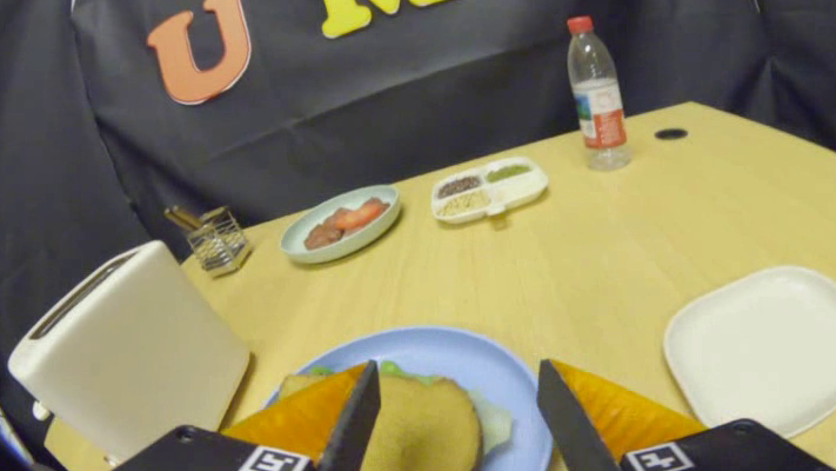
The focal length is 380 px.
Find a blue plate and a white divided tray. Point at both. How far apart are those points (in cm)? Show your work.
Blue plate: pixel (439, 350), depth ~ 25.3 cm
White divided tray: pixel (496, 197), depth ~ 51.9 cm
Offset across the image ~ 14.2 cm
Depth offset = 51.9 - 25.3 = 26.6 cm
Straight-line distance = sqrt(offset across the image**2 + depth offset**2) = sqrt(14.2**2 + 26.6**2) = 30.2 cm
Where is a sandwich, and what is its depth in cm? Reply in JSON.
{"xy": [439, 426], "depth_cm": 16.2}
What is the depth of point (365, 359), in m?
0.260
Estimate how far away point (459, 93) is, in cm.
79.0
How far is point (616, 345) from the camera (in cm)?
23.2
